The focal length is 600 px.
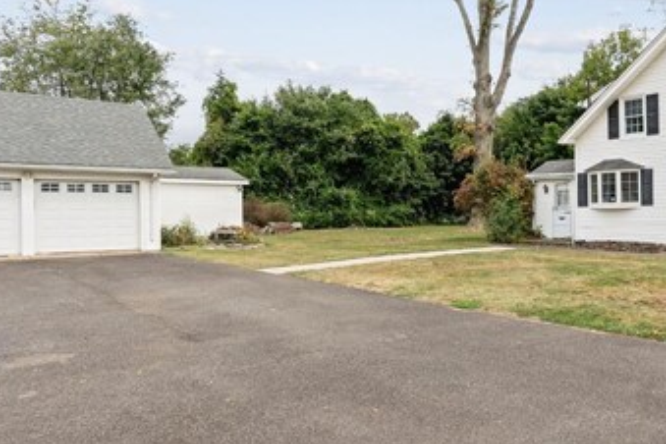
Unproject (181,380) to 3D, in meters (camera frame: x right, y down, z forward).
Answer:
(-1.26, 1.37, 5.60)

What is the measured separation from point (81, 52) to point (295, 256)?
27.1 meters

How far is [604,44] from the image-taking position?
29.6 m

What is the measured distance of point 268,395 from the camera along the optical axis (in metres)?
4.99

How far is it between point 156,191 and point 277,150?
338 inches

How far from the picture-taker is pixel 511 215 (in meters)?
19.3

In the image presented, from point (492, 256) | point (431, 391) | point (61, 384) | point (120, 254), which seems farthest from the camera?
point (120, 254)

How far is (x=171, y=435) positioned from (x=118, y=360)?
2404mm

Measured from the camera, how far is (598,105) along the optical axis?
1755 cm

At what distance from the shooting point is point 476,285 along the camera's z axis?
10.4m

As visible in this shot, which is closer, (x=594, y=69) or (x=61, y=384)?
(x=61, y=384)

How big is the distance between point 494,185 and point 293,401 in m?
17.2

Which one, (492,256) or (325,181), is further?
(325,181)

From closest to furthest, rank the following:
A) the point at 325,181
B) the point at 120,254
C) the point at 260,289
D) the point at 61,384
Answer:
the point at 61,384, the point at 260,289, the point at 120,254, the point at 325,181

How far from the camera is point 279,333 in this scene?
289 inches

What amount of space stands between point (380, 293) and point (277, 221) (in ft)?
55.2

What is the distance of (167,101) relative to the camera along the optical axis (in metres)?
39.9

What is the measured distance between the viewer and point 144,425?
4.53 metres

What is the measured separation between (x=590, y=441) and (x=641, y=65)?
1584 cm

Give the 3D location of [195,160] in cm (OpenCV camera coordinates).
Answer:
(-628, -300, 3008)

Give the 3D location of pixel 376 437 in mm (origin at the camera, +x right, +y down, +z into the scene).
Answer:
(304, 1397, 3955)

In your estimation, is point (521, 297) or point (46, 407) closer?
point (46, 407)

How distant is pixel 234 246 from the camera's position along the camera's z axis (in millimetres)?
20765
